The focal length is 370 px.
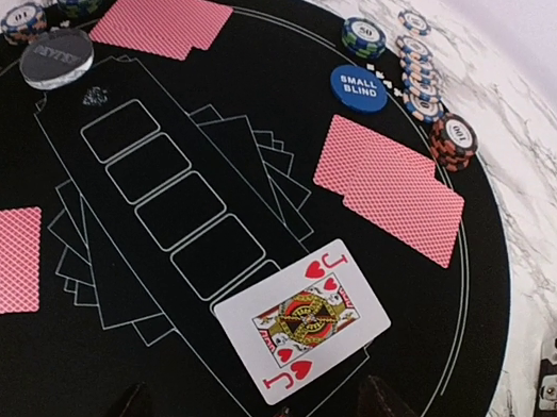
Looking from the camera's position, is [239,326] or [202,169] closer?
[239,326]

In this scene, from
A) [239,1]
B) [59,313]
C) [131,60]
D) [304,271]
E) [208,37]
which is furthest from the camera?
[239,1]

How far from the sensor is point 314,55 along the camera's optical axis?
0.285 meters

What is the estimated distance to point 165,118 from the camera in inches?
9.10

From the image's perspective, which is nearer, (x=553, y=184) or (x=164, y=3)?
(x=164, y=3)

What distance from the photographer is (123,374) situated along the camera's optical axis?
165mm

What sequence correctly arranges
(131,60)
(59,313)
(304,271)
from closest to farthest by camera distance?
(59,313) < (304,271) < (131,60)

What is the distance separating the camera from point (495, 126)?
1.034 ft

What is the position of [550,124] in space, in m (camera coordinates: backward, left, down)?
(-0.351, -0.327, -0.101)

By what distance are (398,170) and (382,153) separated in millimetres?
17

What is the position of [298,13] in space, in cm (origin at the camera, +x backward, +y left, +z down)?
(-30.7, -2.1, -18.0)

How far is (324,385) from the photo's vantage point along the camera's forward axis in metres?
0.186

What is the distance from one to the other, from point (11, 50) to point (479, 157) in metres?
0.411

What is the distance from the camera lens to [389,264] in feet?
0.738

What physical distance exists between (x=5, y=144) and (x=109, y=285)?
127mm

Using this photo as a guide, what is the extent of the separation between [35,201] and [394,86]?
0.938 ft

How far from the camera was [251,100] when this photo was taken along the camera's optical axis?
0.826 feet

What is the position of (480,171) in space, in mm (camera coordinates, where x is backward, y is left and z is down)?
(-279, -172, -32)

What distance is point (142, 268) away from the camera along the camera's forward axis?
19.0 cm

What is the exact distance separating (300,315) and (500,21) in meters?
0.442

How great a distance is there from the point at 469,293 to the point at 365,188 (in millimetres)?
105

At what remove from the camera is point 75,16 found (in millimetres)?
252
